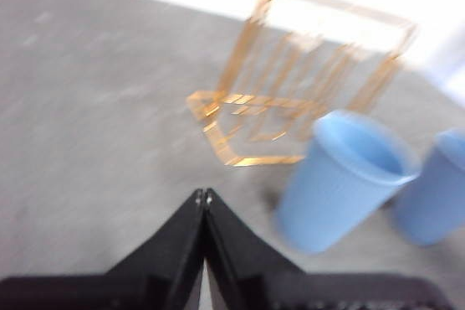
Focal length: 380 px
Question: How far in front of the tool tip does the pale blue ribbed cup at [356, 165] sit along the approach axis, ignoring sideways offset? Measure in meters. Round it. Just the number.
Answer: 0.14

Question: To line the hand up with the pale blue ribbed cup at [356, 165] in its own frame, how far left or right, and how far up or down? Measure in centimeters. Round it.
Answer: right by 11, then down by 6

